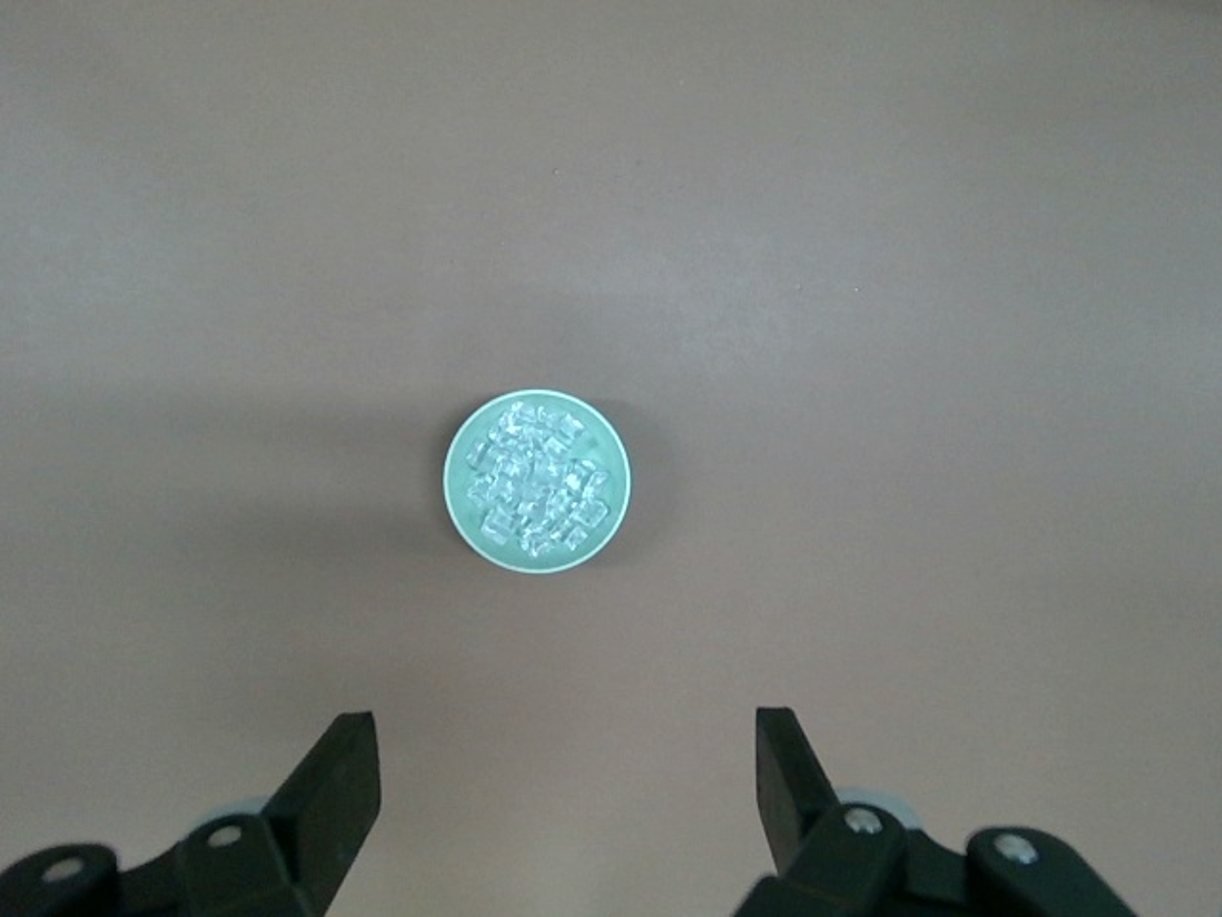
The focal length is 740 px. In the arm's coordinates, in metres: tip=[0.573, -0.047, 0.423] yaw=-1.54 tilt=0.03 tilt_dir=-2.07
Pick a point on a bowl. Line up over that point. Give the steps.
Bowl: pixel (600, 444)
Where the gripper would land: (583, 470)
Gap right in the image ≈ 0.013 m
Gap up in the image ≈ 0.020 m
Image right, in the arm's axes = (cos(yaw), sin(yaw)) = (cos(-1.54), sin(-1.54)) = (0.031, -1.000)
Image up, in the arm's axes = (-sin(yaw), cos(yaw)) = (1.000, 0.031)
Move = gap right × image right + gap up × image up = 0.013 × (0.031, -1.000) + 0.020 × (1.000, 0.031) = (0.020, -0.012) m
Goal = tip + move = (0.573, -0.047) + (0.020, -0.012) = (0.593, -0.059) m
Distance to move = √(0.020² + (-0.012)²) = 0.023 m
Lined up to begin with (within 0.02 m)? 0.023 ≥ 0.02, so no
